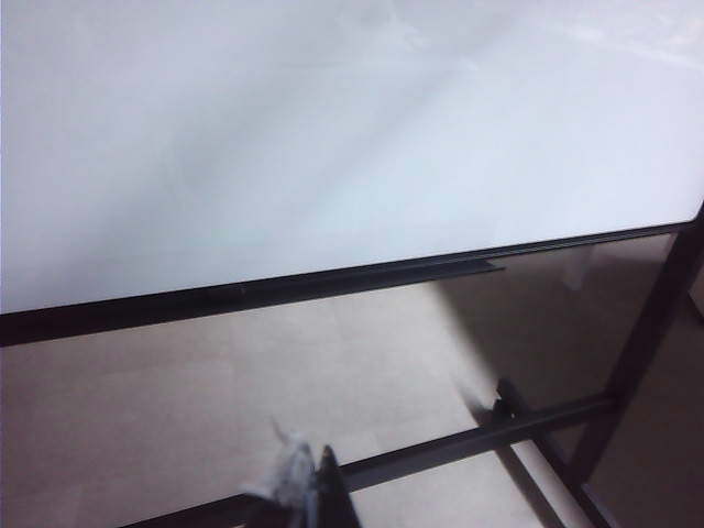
Q: From the fingertips, how far forward (along the gripper axis) is the whiteboard at column 194, row 143? (in cm)
A: About 32.1cm, forward only.
Q: With respect to the gripper, is the whiteboard at column 194, row 143 located on the left or on the right?
A: Left, no doubt.
